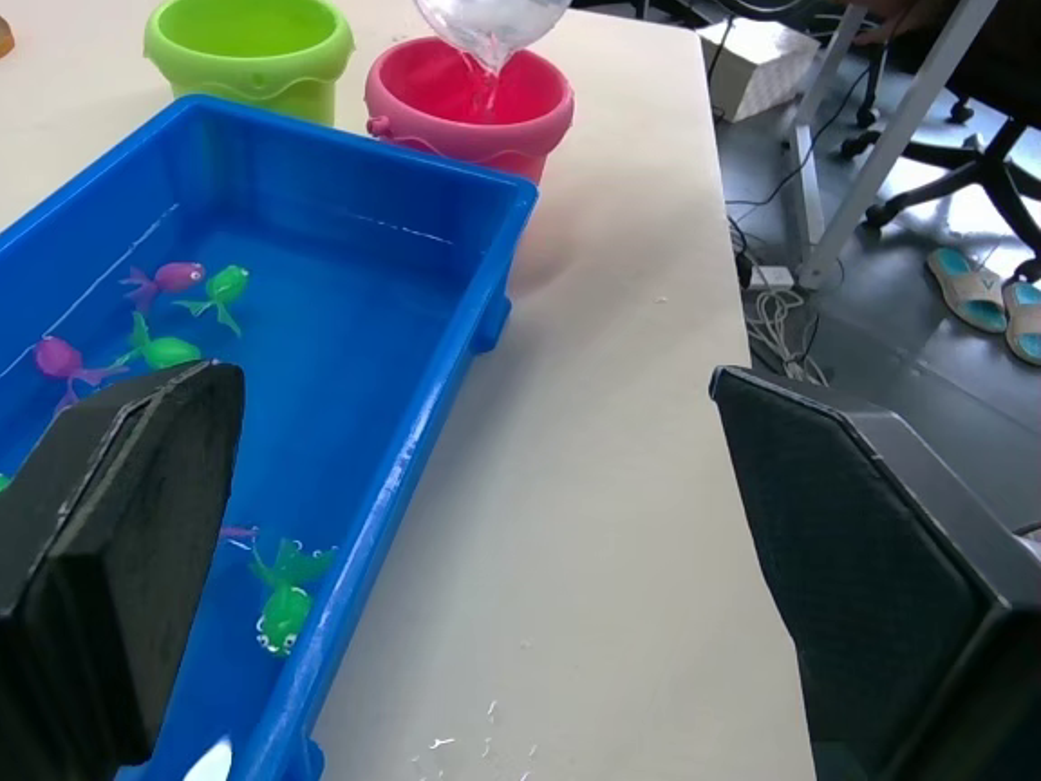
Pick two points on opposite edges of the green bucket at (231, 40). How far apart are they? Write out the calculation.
Physical span ≈ 10.5 cm
Opposite edges: (147, 24), (345, 64)
Span in the image = √((345 - 147)² + (64 - 24)²) = 202 px
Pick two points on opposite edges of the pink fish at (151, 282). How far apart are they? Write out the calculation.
Physical span ≈ 3.2 cm
Opposite edges: (127, 297), (186, 262)
Span in the image = √((186 - 127)² + (297 - 262)²) = 69 px
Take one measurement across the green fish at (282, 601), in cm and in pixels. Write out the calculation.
Physical span ≈ 4.0 cm
Opposite edges: (271, 652), (296, 541)
Span in the image = √((296 - 271)² + (652 - 541)²) = 114 px
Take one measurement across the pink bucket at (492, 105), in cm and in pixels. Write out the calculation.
Physical span ≈ 10.7 cm
Opposite edges: (369, 72), (568, 126)
Span in the image = √((568 - 369)² + (126 - 72)²) = 206 px
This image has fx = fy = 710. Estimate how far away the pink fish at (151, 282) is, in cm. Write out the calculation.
Distance from the camera = focal length × physical span / span in the image = 710 × 3.2 / 69 = 32.9 cm
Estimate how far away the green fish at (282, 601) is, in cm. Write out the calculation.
Distance from the camera = focal length × physical span / span in the image = 710 × 4.0 / 114 = 24.9 cm
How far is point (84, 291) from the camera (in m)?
0.308
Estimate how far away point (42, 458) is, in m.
0.064
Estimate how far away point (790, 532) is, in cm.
7.8
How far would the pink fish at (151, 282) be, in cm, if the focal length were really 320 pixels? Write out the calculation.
Distance from the camera = focal length × physical span / span in the image = 320 × 3.2 / 69 = 14.8 cm
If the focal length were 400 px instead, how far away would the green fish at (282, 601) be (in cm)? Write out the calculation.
Distance from the camera = focal length × physical span / span in the image = 400 × 4.0 / 114 = 14.0 cm
